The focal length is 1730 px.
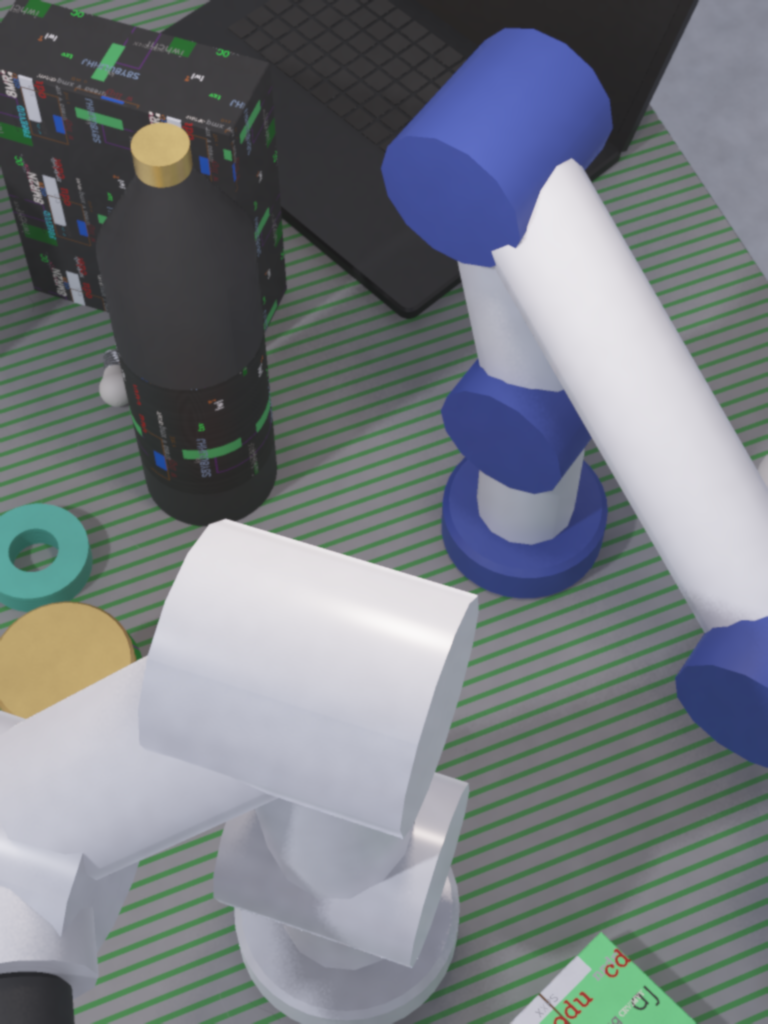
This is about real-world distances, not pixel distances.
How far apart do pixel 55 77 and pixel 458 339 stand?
334 millimetres

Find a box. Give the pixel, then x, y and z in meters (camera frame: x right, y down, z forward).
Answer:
(91, 124), at (-0.178, -0.235, 1.053)

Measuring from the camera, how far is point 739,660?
0.81 metres

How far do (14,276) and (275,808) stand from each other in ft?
2.08

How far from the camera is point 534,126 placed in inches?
32.31

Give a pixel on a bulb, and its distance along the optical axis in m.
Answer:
(112, 380), 1.164 m

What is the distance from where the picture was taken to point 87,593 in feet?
3.63

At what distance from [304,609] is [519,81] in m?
0.33

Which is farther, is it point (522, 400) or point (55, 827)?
point (522, 400)

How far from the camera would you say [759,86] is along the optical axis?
89.00 inches

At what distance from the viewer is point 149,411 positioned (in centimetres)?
103.2

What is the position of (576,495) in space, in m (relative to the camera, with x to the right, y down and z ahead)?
(0.121, -0.010, 1.086)

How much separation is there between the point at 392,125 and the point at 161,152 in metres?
0.44

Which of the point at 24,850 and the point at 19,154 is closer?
the point at 24,850

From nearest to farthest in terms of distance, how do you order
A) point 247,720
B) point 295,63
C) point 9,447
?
point 247,720
point 9,447
point 295,63

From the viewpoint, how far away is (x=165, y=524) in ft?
3.72

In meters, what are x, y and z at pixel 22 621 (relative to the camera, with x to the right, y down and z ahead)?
(-0.204, 0.062, 0.978)

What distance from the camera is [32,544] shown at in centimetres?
112.5

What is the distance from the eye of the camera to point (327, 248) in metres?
1.24
